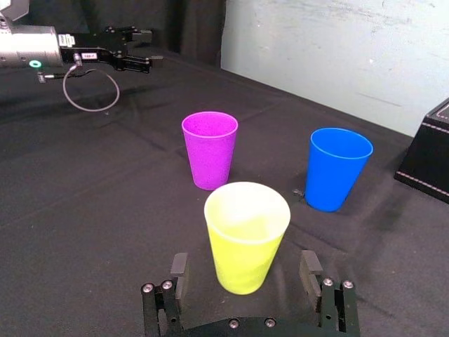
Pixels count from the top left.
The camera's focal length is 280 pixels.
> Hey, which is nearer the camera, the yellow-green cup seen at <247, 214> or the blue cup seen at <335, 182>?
the yellow-green cup
